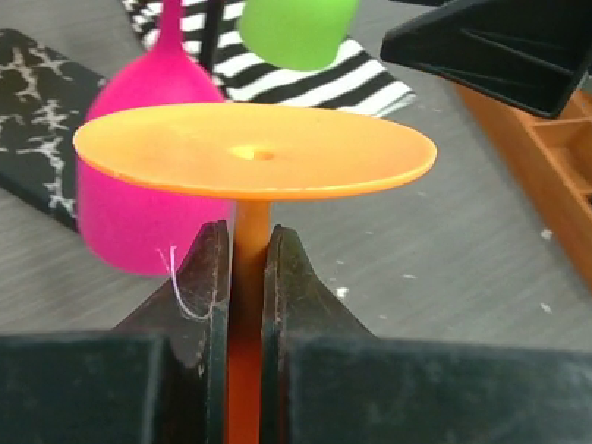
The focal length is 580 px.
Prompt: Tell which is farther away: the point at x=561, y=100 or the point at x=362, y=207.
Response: The point at x=362, y=207.

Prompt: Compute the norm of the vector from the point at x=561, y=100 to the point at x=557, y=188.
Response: 339mm.

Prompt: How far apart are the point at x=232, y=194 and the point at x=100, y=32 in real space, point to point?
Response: 548mm.

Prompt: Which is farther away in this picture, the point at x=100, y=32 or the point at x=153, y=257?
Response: The point at x=100, y=32.

